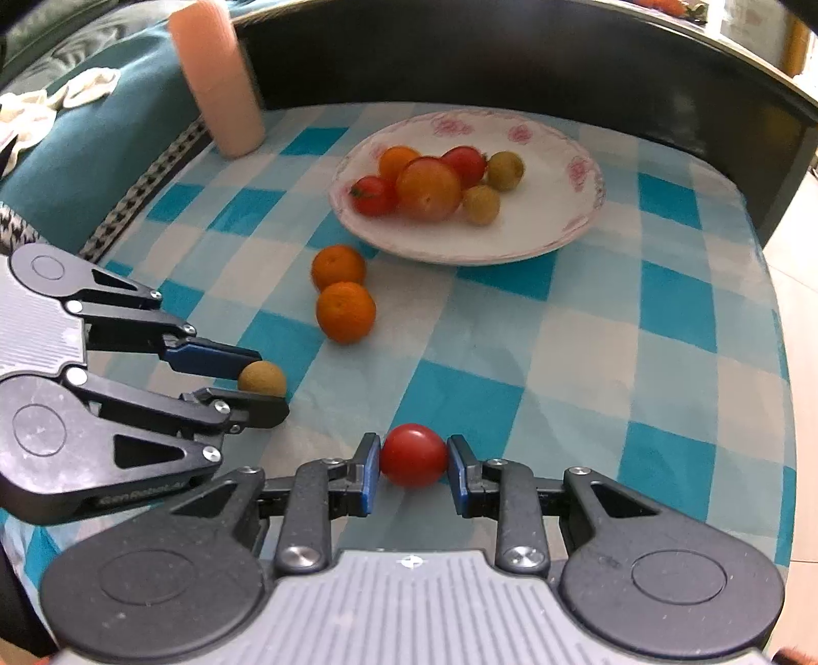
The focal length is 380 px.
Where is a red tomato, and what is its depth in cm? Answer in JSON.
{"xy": [413, 454], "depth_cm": 13.5}
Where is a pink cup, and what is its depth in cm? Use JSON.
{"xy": [218, 77], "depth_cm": 25.8}
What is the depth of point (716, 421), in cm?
15.4
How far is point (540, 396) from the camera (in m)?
0.180
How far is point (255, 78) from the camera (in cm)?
35.8
